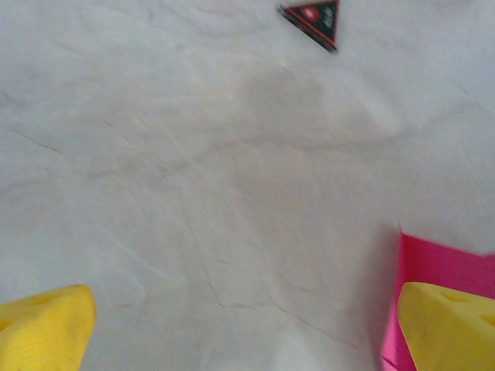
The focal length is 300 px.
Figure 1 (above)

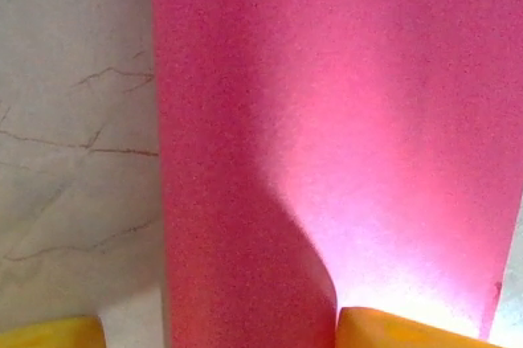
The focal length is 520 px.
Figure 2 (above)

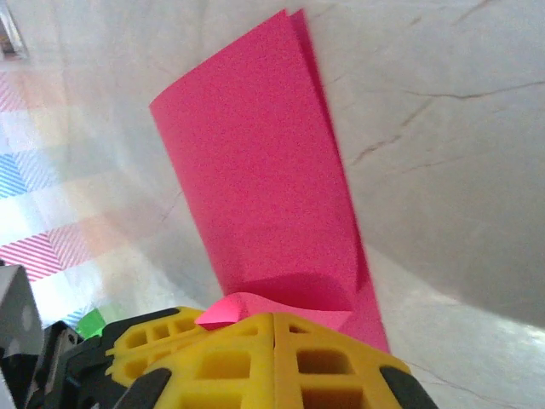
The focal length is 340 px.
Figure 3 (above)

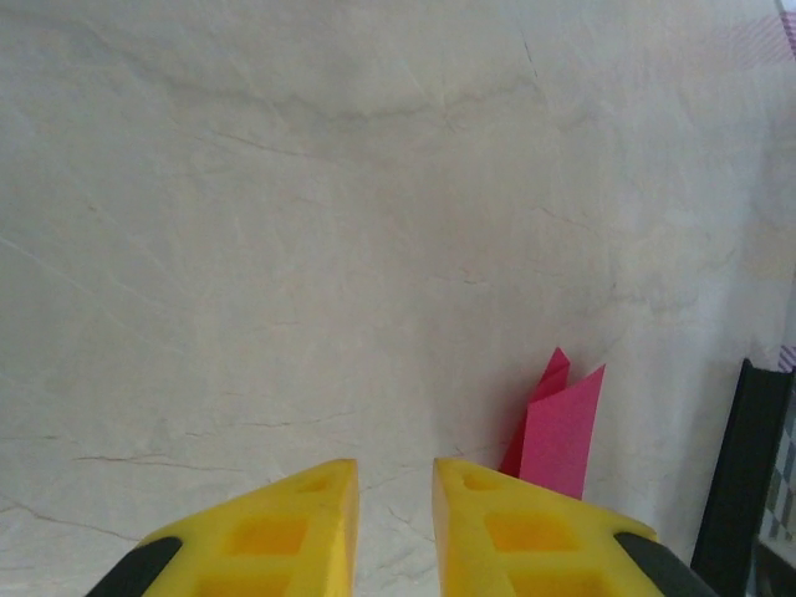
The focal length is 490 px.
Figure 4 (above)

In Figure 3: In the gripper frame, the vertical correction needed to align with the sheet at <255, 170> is 26 mm up.
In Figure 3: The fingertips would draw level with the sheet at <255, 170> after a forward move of 57 mm.
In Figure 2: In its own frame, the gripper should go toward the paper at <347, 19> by 21 mm to the right and 54 mm up.
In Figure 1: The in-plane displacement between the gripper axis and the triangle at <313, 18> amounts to 65 mm to the right and 90 mm up.
